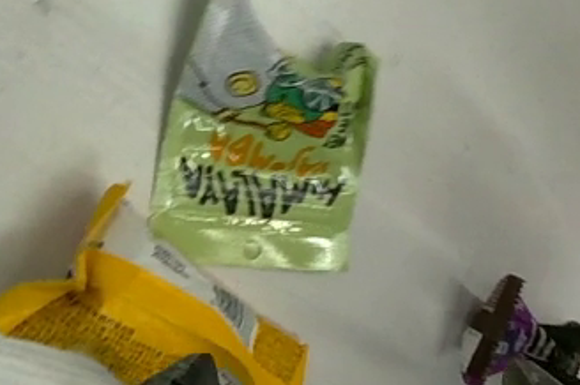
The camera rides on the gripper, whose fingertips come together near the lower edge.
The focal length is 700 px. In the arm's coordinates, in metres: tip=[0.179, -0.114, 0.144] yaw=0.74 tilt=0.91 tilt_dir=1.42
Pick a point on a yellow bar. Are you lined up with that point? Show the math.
Yellow bar: pixel (156, 320)
Spot straight below the gripper: (140, 262)
Gap right in the picture: about 0.002 m
Gap up in the picture: about -0.019 m
Picture right, in the arm's axes = (cos(yaw), sin(yaw)) = (cos(0.74), sin(0.74)) = (0.738, 0.674)
Picture up, in the arm's axes = (-sin(yaw), cos(yaw)) = (-0.674, 0.738)
Move = gap right * picture right + gap up * picture up = 0.002 * (0.738, 0.674) + (-0.019) * (-0.674, 0.738) = (0.014, -0.013) m
Target = tip + move = (0.179, -0.114) + (0.014, -0.013) = (0.193, -0.127) m
Distance to move = sqrt(0.014^2 + (-0.013)^2) = 0.019 m
Lined up (within 0.02 m)? 0.019 < 0.02, so yes
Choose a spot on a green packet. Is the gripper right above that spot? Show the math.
Green packet: pixel (271, 165)
Spot straight below the gripper: (140, 262)
Gap right in the picture: about 0.068 m
Gap up in the picture: about 0.018 m
Picture right, in the arm's axes = (cos(yaw), sin(yaw)) = (cos(0.74), sin(0.74)) = (0.738, 0.674)
Picture up, in the arm's axes = (-sin(yaw), cos(yaw)) = (-0.674, 0.738)
Move = gap right * picture right + gap up * picture up = 0.068 * (0.738, 0.674) + 0.018 * (-0.674, 0.738) = (0.038, 0.059) m
Target = tip + move = (0.179, -0.114) + (0.038, 0.059) = (0.217, -0.055) m
Distance to move = sqrt(0.038^2 + 0.059^2) = 0.070 m
Lined up (within 0.02 m)? 0.070 >= 0.02, so no
